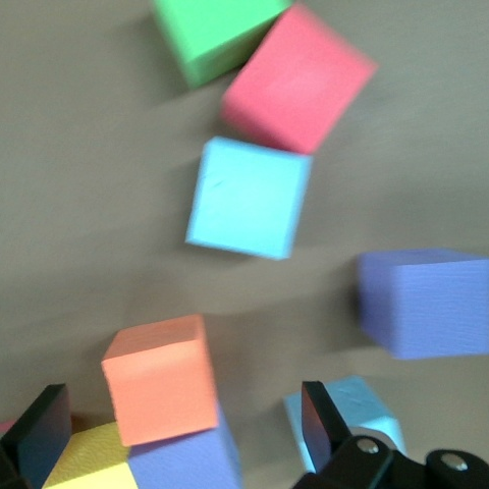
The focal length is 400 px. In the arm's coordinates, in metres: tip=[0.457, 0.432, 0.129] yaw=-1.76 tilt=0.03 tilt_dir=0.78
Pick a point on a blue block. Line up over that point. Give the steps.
Blue block: at (252, 185)
Where the gripper would land: (199, 307)
Error right in the image ≈ 0.035 m
Error up in the image ≈ 0.087 m
Image right, in the arm's axes = (cos(yaw), sin(yaw)) = (cos(-1.76), sin(-1.76)) = (-0.188, -0.982)
Image up, in the arm's axes = (-sin(yaw), cos(yaw)) = (0.982, -0.188)
Move = error right × image right + error up × image up = 0.035 × (-0.188, -0.982) + 0.087 × (0.982, -0.188) = (0.079, -0.051) m
Target = tip + move = (0.457, 0.432) + (0.079, -0.051) = (0.536, 0.381) m
Distance to move = √(0.079² + (-0.051)²) = 0.094 m
Already lined up (within 0.02 m)? 0.094 ≥ 0.02, so no
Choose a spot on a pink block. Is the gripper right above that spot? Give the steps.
Pink block: at (304, 75)
Where the gripper would land: (199, 307)
Error right in the image ≈ 0.065 m
Error up in the image ≈ 0.149 m
Image right, in the arm's axes = (cos(yaw), sin(yaw)) = (cos(-1.76), sin(-1.76)) = (-0.188, -0.982)
Image up, in the arm's axes = (-sin(yaw), cos(yaw)) = (0.982, -0.188)
Move = error right × image right + error up × image up = 0.065 × (-0.188, -0.982) + 0.149 × (0.982, -0.188) = (0.134, -0.092) m
Target = tip + move = (0.457, 0.432) + (0.134, -0.092) = (0.591, 0.340) m
Distance to move = √(0.134² + (-0.092)²) = 0.163 m
Lined up (within 0.02 m)? 0.163 ≥ 0.02, so no
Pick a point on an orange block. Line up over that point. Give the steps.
Orange block: at (156, 366)
Where the gripper would land: (199, 307)
Error right in the image ≈ -0.024 m
Error up in the image ≈ -0.021 m
Image right, in the arm's axes = (cos(yaw), sin(yaw)) = (cos(-1.76), sin(-1.76)) = (-0.188, -0.982)
Image up, in the arm's axes = (-sin(yaw), cos(yaw)) = (0.982, -0.188)
Move = error right × image right + error up × image up = -0.024 × (-0.188, -0.982) + (-0.021) × (0.982, -0.188) = (-0.016, 0.028) m
Target = tip + move = (0.457, 0.432) + (-0.016, 0.028) = (0.441, 0.460) m
Distance to move = √((-0.016)² + 0.028²) = 0.032 m
Already lined up (within 0.02 m)? 0.032 ≥ 0.02, so no
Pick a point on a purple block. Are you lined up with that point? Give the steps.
Purple block: at (202, 458)
Where the gripper would land: (199, 307)
Error right in the image ≈ 0.003 m
Error up in the image ≈ -0.083 m
Image right, in the arm's axes = (cos(yaw), sin(yaw)) = (cos(-1.76), sin(-1.76)) = (-0.188, -0.982)
Image up, in the arm's axes = (-sin(yaw), cos(yaw)) = (0.982, -0.188)
Move = error right × image right + error up × image up = 0.003 × (-0.188, -0.982) + (-0.083) × (0.982, -0.188) = (-0.082, 0.013) m
Target = tip + move = (0.457, 0.432) + (-0.082, 0.013) = (0.375, 0.445) m
Distance to move = √((-0.082)² + 0.013²) = 0.083 m
Lined up (within 0.02 m)? 0.083 ≥ 0.02, so no
